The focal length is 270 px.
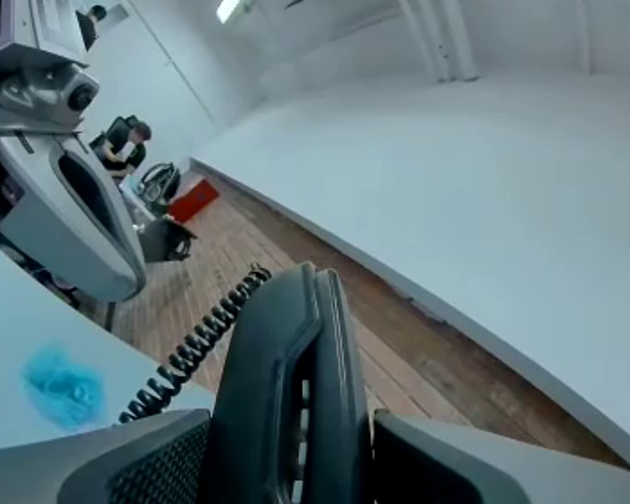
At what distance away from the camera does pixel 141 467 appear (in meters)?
0.053

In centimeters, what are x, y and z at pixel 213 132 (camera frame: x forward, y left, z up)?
(397.4, 157.2, 191.4)

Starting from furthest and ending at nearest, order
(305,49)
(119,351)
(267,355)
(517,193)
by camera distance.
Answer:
(305,49)
(517,193)
(119,351)
(267,355)

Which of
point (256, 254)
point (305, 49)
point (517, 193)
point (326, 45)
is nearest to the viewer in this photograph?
point (517, 193)

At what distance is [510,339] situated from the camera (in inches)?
17.12

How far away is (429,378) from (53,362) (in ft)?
2.443

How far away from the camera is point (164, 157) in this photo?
12.229 ft

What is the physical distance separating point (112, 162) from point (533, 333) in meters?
3.293

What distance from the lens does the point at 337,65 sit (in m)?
2.533

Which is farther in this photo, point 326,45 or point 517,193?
point 326,45

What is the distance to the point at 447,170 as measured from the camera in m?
0.857

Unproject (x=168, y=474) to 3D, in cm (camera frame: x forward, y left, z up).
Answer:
(6.4, 4.7, -7.2)

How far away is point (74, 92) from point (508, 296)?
0.670 metres

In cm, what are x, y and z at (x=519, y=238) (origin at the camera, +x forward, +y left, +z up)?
(56.5, -48.0, 4.0)

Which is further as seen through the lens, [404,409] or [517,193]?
[517,193]

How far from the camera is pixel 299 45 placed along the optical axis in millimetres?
2735

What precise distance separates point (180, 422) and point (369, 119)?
1654 millimetres

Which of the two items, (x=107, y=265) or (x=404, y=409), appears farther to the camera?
(x=404, y=409)

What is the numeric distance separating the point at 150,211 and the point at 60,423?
6.312 feet

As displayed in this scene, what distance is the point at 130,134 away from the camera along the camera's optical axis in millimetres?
2337

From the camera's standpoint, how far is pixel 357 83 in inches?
90.31

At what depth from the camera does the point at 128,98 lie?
3192mm

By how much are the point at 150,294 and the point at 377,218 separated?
1448 millimetres
